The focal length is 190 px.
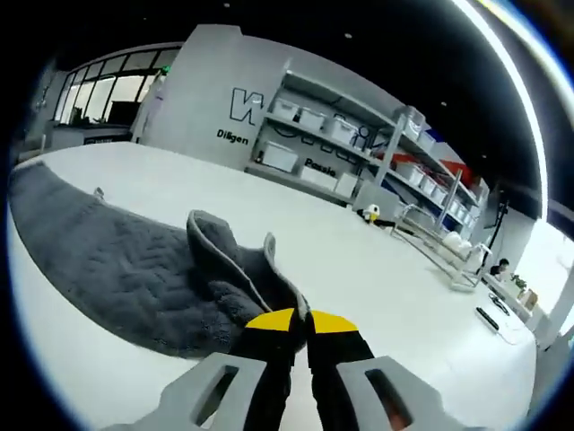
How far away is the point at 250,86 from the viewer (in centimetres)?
201.2

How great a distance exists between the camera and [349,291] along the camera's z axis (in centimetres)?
26.1

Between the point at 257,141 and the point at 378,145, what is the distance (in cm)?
178.9

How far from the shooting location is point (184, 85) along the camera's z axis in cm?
171.9

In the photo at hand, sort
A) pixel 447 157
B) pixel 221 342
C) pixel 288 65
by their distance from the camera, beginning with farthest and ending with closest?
pixel 447 157, pixel 288 65, pixel 221 342

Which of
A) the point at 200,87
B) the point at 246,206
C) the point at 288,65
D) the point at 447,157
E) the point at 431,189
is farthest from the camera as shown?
the point at 447,157

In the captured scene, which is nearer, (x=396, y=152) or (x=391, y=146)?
(x=391, y=146)

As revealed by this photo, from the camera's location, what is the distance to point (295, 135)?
236.0 cm

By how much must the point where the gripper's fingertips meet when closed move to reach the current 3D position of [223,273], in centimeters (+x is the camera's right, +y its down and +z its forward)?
(-7.4, -1.3, 2.3)

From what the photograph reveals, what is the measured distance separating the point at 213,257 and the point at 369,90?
318.5 centimetres

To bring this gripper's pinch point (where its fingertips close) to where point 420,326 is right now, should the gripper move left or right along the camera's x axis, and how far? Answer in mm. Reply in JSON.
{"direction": "right", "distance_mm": 183}

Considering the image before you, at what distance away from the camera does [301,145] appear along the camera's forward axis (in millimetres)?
2431

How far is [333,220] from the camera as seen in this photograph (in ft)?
2.070

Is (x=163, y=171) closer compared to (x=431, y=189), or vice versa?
(x=163, y=171)

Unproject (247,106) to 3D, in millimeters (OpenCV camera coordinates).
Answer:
(-670, -1569, 2120)

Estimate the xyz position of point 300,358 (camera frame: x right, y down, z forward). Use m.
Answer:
(0.002, 0.113, 0.130)

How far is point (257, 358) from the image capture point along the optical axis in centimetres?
6.5

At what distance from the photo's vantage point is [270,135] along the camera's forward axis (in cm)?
231.1

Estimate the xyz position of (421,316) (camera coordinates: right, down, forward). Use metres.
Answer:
(0.215, 0.161, 0.250)

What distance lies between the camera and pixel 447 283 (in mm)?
476

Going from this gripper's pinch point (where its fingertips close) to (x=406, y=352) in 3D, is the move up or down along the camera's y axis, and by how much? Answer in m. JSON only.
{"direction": "down", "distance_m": 0.102}

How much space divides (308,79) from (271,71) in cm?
81.8

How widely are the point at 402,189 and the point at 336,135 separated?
5.759 ft

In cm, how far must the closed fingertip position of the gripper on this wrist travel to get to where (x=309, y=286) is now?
11.5

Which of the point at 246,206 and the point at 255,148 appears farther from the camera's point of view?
the point at 255,148

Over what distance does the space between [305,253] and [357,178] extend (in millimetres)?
2205

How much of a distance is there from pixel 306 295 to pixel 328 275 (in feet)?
0.253
